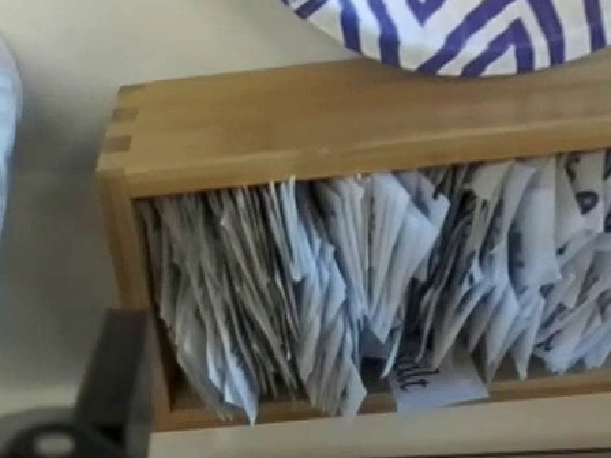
The point at (467, 59) sits 27.6 centimetres from the camera.
The point at (506, 138) appears at a camera distance of 26.1 centimetres.
The camera sees the sachets at (427, 273) at a depth of 27.6 centimetres.
The difference in camera distance, the point at (221, 60) minus the point at (278, 274), is 4.0 centimetres.
The direct distance between the sachets at (427, 273) and the point at (431, 53) works out to 5.9 centimetres.
The distance from the camera to the point at (532, 18) comes out to 27.9 centimetres.
